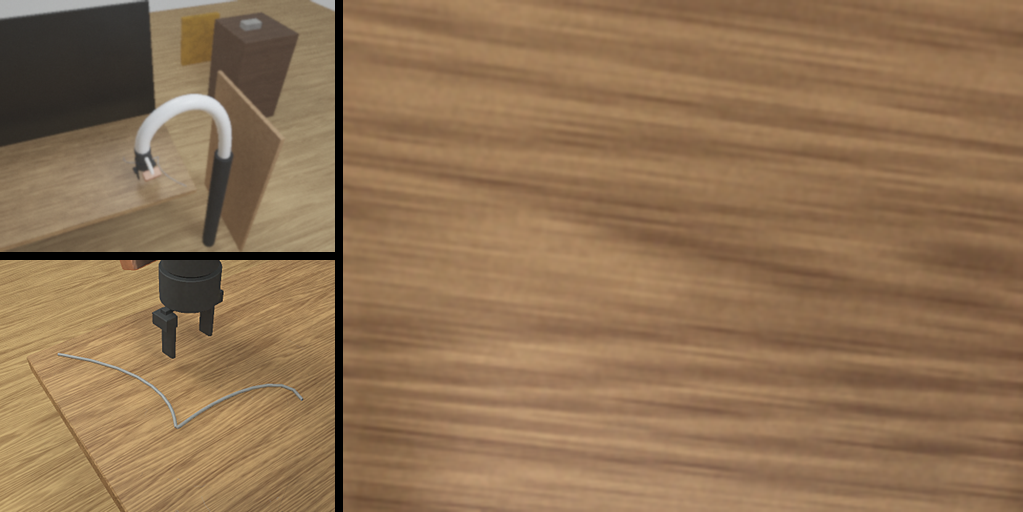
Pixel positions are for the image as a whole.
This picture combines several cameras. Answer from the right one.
[INFO] true distance pixel (643, 386) to pixel (664, 499): 0.5 inches
[INFO] pixel (384, 298) depth: 4.6 inches
[INFO] distance from camera to pixel (680, 213): 4.5 inches
[INFO] pixel (384, 298) to pixel (680, 213) straight line: 1.2 inches
[INFO] range to pixel (963, 438): 4.8 inches
[INFO] pixel (963, 438) → pixel (582, 290) length: 1.6 inches
